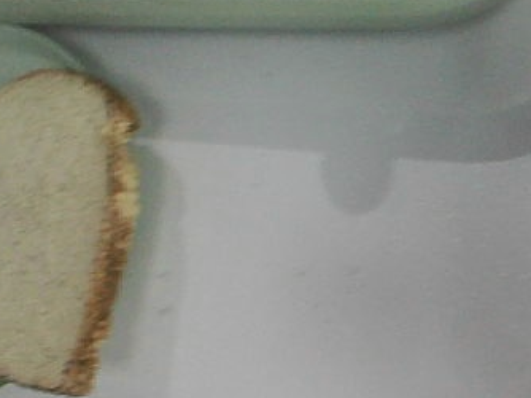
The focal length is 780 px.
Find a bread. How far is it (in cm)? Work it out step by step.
Pixel: (46, 191)
Edges: (2, 378), (80, 74)
Size in pixels = √((80 − 2)² + (378 − 74)²) = 314 px
True size ≈ 13.1 cm
Depth = focal length × true size ÷ size in pixels = 780 × 13.1 ÷ 314 = 32.5 cm
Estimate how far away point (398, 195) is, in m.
0.314
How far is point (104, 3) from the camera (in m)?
0.318
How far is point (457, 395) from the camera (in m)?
0.290
